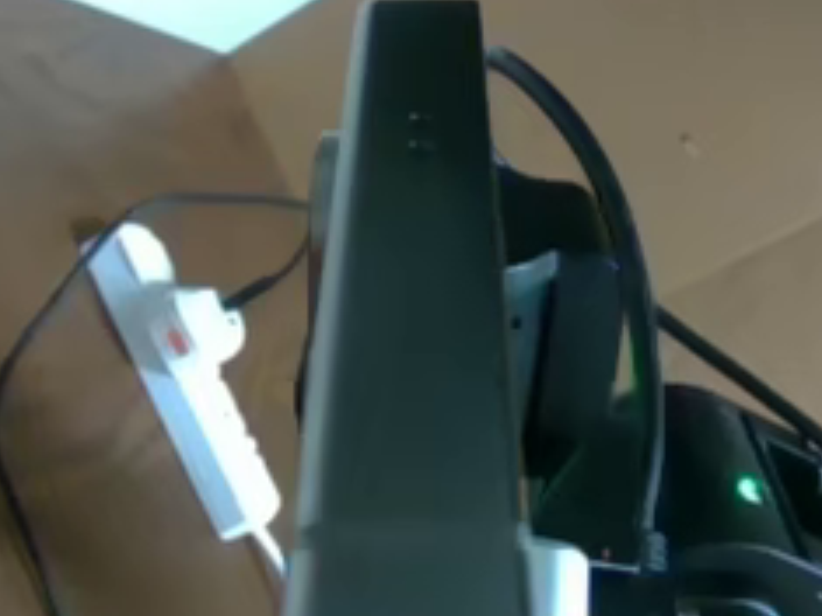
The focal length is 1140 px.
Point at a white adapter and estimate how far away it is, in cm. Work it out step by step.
Position in the image: (180, 334)
Endpoints: (131, 226), (273, 515)
Size in pixels = √((273 − 131)² + (515 − 226)²) = 322 px
Actual size ≈ 20.5 cm
Depth = focal length × actual size ÷ size in pixels = 1140 × 20.5 ÷ 322 = 72.6 cm
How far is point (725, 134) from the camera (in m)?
1.024
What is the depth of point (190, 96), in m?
1.020
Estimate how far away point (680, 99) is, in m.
1.033
